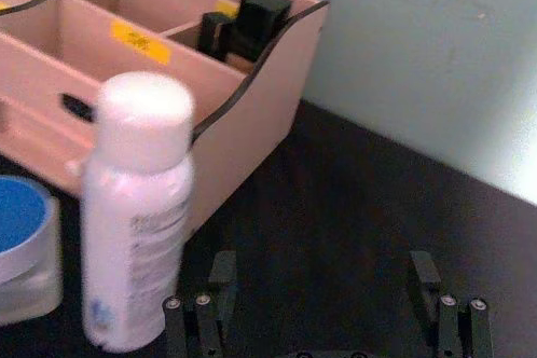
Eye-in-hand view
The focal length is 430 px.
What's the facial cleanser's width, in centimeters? About 4.5 cm.
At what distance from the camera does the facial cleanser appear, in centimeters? I'd estimate 16.4 cm.
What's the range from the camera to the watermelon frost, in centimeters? 19.1 cm or so.
